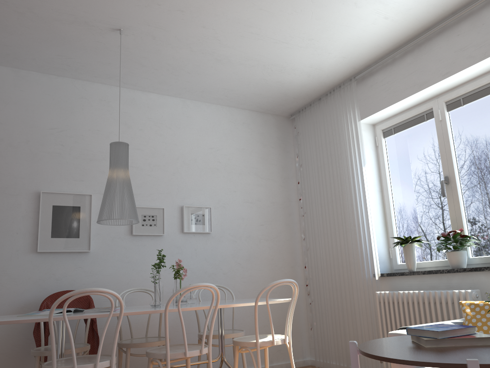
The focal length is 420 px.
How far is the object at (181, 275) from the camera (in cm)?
327.1
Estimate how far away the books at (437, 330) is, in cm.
141.5
